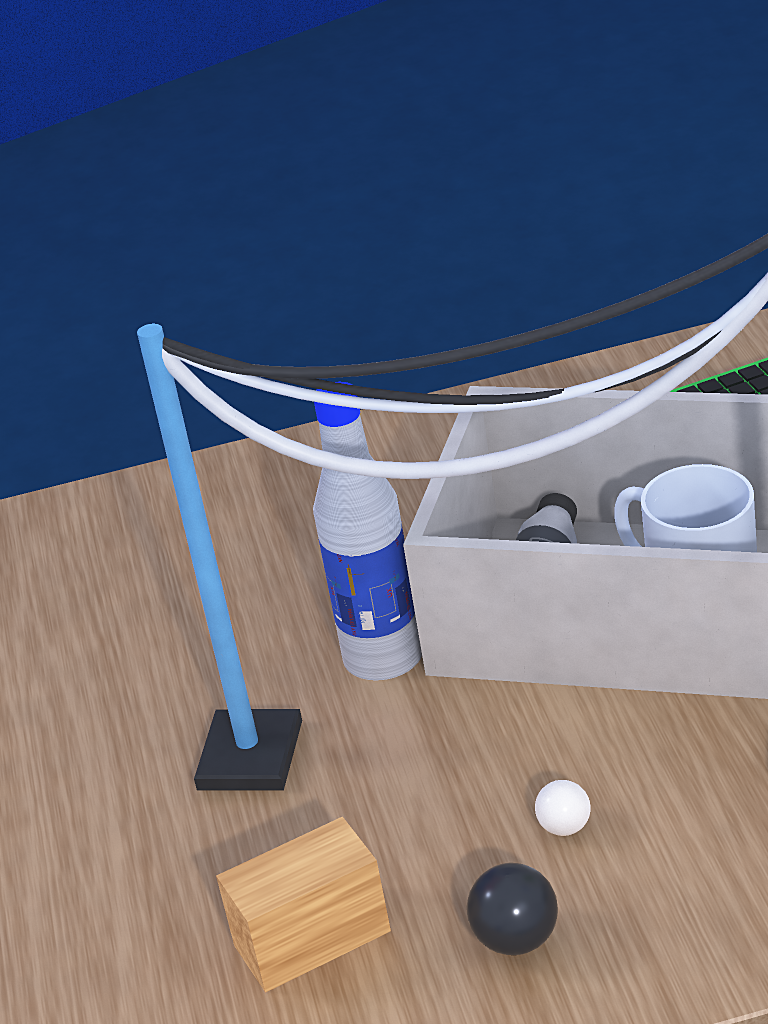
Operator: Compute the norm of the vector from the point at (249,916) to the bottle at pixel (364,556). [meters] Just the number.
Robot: 0.30
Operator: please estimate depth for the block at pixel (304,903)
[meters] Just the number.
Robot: 1.39
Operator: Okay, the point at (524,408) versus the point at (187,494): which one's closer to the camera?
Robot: point at (187,494)
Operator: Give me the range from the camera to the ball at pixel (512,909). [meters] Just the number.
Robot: 1.37
